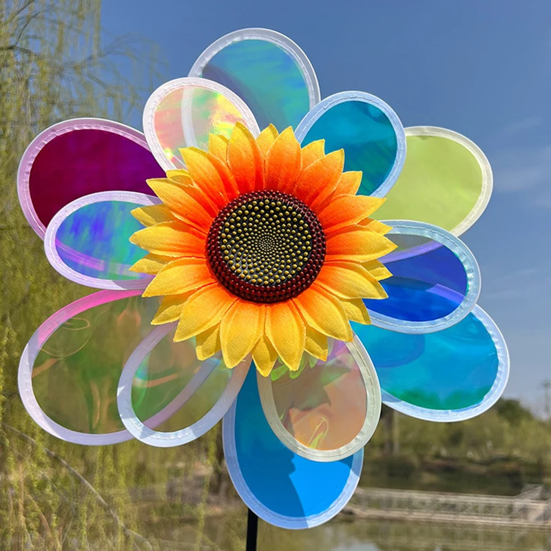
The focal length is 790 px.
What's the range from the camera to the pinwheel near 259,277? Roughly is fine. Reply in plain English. It's about 57 cm away.
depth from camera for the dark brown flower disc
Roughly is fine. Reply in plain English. Roughly 57 cm from the viewpoint.
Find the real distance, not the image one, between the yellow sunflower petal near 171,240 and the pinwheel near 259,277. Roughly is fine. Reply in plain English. Estimated: 7 cm.
